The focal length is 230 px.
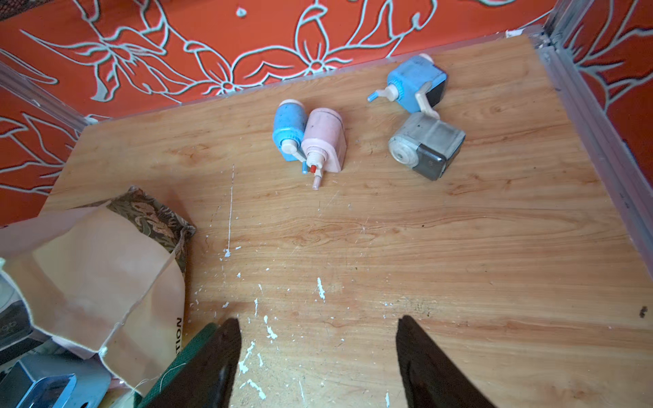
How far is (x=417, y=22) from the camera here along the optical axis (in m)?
0.447

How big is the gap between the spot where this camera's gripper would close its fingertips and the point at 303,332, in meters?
0.254

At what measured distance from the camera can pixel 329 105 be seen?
1.552 feet

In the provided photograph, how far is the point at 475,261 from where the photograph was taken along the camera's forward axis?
297 mm

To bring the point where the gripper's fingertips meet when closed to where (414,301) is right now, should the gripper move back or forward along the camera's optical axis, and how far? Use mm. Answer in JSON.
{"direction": "forward", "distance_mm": 202}

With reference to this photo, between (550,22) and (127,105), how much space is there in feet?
3.246

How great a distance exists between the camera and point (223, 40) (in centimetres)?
48.8

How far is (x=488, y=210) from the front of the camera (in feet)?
1.039

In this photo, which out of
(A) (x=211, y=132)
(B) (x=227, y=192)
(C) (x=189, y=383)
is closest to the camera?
(C) (x=189, y=383)

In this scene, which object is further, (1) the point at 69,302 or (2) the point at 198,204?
(2) the point at 198,204

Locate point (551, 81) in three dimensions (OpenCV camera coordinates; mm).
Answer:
(379, -180, 373)

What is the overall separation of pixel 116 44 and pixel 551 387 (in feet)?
2.902

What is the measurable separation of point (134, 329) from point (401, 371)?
12.19 inches

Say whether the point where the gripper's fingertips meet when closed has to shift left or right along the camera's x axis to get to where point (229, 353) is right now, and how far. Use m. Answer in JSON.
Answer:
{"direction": "left", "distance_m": 0.033}

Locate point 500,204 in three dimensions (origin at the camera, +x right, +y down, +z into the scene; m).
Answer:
(0.250, 0.006, 0.316)

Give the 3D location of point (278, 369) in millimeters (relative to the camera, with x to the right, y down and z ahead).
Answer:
(-57, 212, 307)

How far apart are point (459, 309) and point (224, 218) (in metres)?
0.392

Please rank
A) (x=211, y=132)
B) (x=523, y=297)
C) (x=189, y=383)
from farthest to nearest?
(x=211, y=132) > (x=523, y=297) > (x=189, y=383)

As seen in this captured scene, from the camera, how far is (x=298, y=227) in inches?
14.96

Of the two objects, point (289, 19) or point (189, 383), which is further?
point (289, 19)

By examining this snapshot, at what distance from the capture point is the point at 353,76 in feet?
1.600

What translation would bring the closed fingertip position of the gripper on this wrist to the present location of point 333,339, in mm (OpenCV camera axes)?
(18, 122, 209)

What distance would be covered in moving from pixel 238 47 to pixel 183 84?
189 mm

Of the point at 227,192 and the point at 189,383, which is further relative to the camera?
the point at 227,192

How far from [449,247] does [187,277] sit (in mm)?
421

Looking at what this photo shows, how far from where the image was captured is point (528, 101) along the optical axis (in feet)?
1.201

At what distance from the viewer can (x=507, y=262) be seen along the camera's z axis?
288mm
